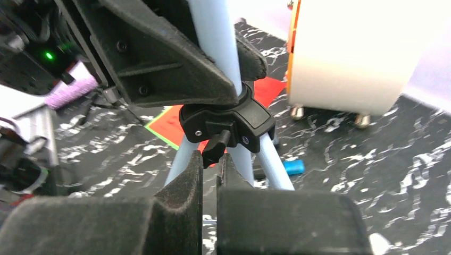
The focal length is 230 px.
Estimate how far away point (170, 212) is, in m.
0.044
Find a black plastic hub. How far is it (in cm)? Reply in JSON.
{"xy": [246, 119], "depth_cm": 12.8}
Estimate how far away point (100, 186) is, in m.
0.461
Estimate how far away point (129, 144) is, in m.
0.526
